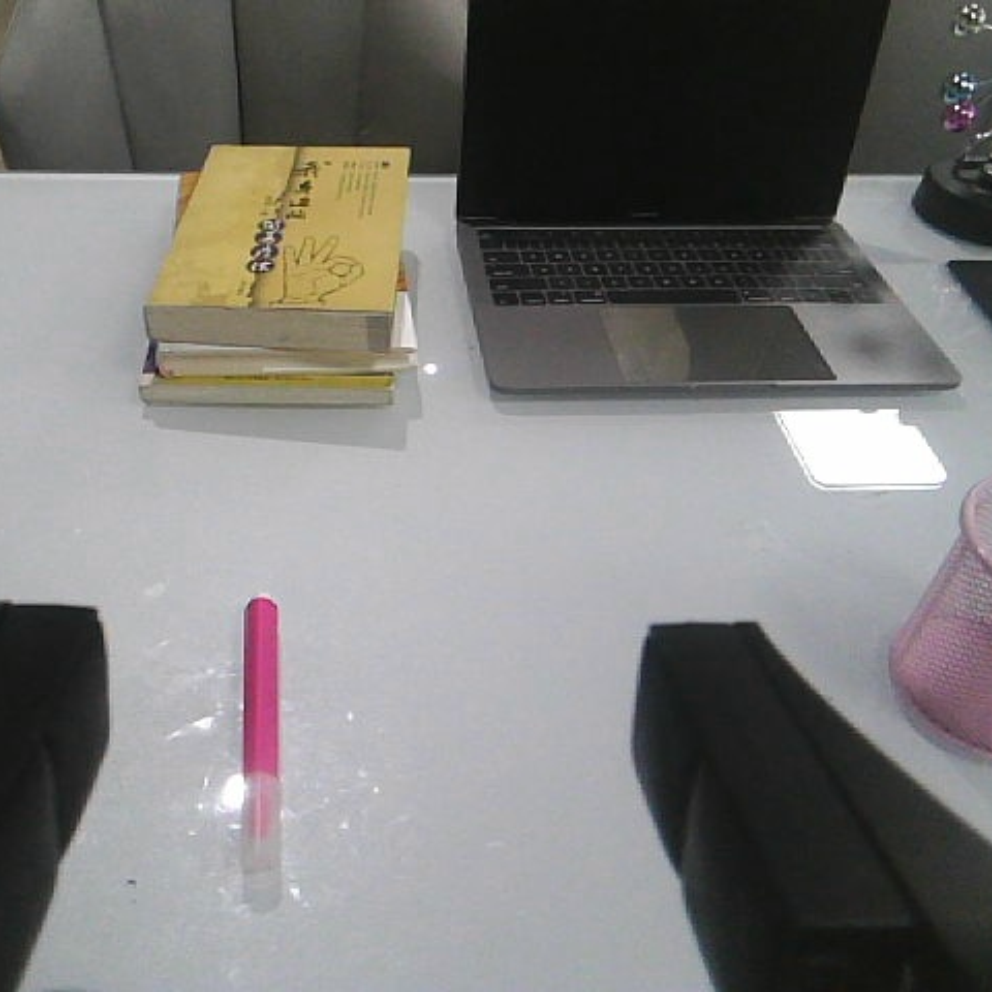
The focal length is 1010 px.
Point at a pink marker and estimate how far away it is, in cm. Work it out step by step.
Position in the image: (263, 804)
Endpoints: (262, 596), (262, 871)
Size in the image = 871 - 596 = 275 px
True size ≈ 12.5 cm
Depth = focal length * true size / size in the image = 1010 * 12.5 / 275 = 45.9 cm
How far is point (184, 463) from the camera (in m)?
0.579
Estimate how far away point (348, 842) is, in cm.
41.5
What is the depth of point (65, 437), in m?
0.591
